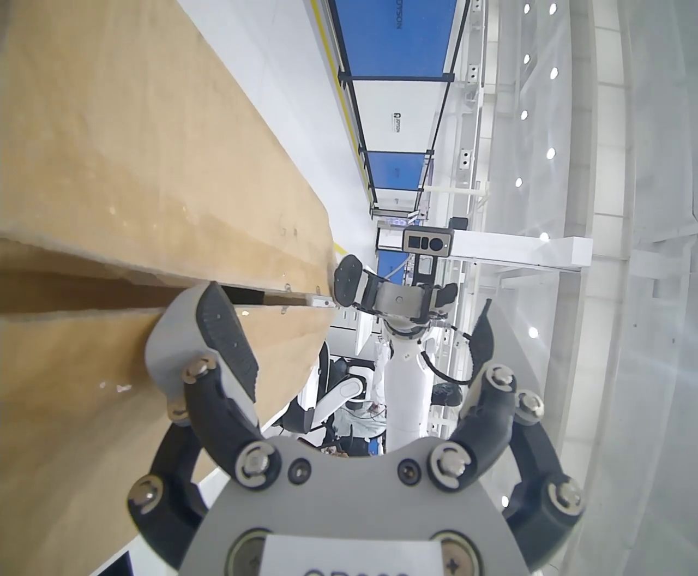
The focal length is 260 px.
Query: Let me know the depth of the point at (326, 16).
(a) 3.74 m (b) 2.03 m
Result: (b) 2.03 m
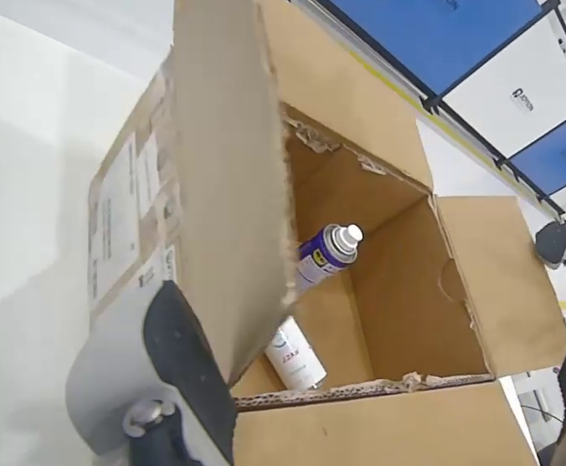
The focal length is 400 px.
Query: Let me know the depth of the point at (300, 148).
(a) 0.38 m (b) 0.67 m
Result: (a) 0.38 m
